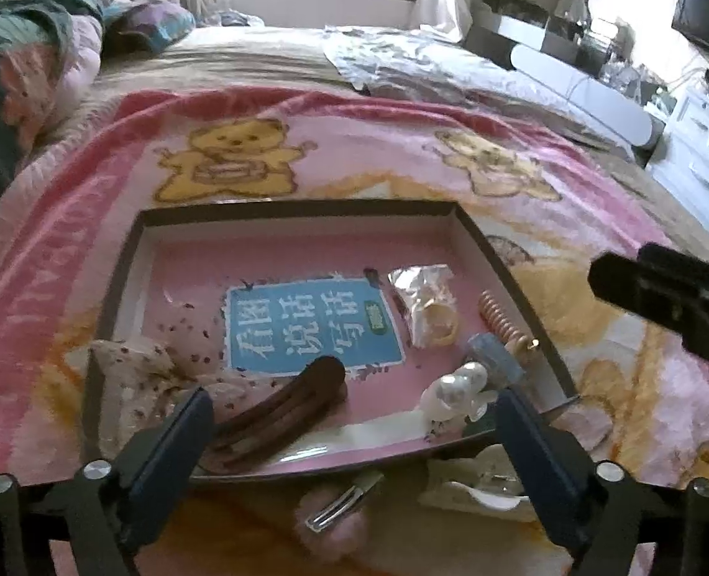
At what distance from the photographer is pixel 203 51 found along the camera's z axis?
889 mm

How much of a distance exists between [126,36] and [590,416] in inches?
51.11

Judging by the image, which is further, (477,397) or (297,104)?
(297,104)

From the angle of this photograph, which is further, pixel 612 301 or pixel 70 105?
pixel 70 105

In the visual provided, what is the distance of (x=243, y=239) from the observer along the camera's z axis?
0.330 metres

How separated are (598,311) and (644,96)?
1808mm

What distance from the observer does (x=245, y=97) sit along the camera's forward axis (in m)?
0.544

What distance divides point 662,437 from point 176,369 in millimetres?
386

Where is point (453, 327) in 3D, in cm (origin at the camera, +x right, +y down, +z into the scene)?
(7.2, 2.8, 27.1)

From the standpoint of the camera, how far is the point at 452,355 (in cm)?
27.5

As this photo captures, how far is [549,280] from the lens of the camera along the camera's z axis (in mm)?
362

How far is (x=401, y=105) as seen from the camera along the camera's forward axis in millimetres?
622

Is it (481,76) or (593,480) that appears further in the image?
(481,76)

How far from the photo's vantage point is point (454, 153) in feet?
1.763

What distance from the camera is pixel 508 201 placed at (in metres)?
0.464

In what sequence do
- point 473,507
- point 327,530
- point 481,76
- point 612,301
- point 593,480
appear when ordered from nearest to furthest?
point 593,480, point 612,301, point 327,530, point 473,507, point 481,76

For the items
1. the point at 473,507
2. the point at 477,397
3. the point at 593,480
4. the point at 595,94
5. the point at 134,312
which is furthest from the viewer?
the point at 595,94

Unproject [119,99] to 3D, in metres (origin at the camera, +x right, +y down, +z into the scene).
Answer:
(-0.379, -0.307, 0.480)

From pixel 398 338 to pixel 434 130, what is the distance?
0.441 m

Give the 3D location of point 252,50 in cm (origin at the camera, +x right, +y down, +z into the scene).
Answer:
(-28.9, -67.9, 91.7)

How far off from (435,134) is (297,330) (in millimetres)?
447

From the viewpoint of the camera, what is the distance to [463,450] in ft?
0.634

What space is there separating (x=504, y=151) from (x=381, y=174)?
27.4 cm
